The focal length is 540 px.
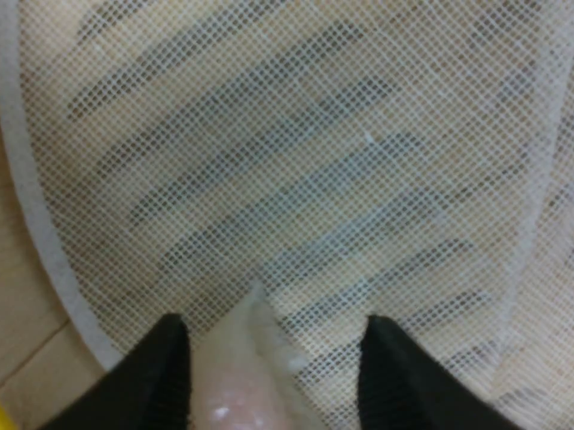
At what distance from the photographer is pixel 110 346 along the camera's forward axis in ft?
0.419

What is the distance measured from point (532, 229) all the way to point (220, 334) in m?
0.076

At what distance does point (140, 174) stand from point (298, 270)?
0.043 m

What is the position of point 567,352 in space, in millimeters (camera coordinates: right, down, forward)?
(65, 32, 129)

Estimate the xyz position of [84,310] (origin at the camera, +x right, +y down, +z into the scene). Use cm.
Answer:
(-4.7, 2.2, 12.5)

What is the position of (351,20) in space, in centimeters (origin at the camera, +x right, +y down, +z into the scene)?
(1.4, -4.2, 11.8)

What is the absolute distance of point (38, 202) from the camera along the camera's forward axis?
121 mm

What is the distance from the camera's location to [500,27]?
11.6 centimetres

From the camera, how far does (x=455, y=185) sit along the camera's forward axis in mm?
122

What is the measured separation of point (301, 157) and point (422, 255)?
0.036 metres

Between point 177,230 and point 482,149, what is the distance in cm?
7.1

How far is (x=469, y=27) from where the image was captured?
116 mm

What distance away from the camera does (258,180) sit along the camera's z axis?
12.5 centimetres

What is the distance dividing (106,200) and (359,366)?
2.83 inches

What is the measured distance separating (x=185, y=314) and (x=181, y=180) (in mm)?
32

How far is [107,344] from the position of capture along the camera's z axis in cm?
12.8

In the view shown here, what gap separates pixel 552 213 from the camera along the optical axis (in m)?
0.123

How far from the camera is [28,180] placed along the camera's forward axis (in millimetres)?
119
